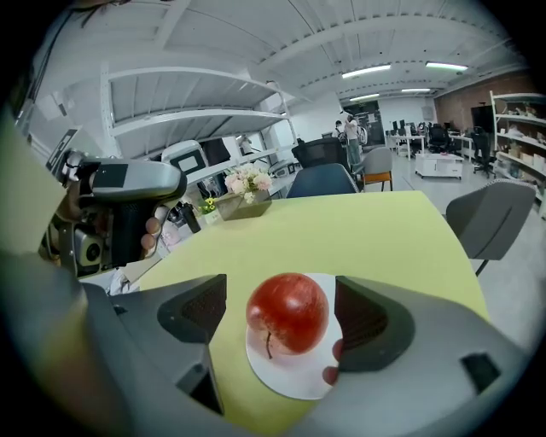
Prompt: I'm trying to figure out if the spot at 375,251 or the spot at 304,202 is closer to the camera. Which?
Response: spot at 375,251

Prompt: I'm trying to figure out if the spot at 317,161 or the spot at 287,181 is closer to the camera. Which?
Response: spot at 317,161

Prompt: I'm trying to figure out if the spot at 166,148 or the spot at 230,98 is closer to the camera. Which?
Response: spot at 166,148

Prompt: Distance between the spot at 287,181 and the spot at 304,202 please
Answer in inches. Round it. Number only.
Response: 47

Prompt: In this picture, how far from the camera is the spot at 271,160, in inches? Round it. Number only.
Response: 83

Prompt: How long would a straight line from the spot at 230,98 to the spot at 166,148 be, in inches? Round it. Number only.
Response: 47

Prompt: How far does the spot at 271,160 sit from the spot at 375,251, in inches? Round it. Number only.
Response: 85

